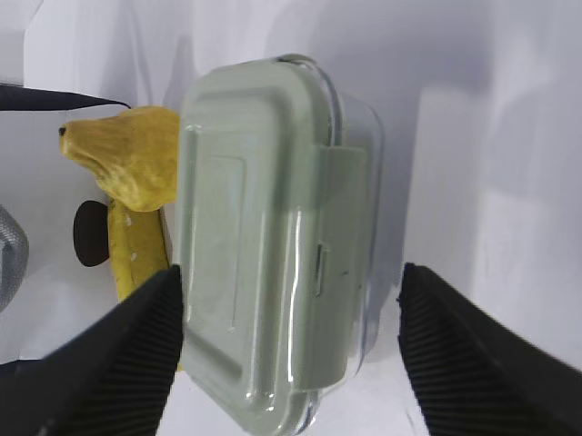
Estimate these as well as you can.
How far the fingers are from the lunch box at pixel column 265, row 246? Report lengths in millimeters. 38 millimeters
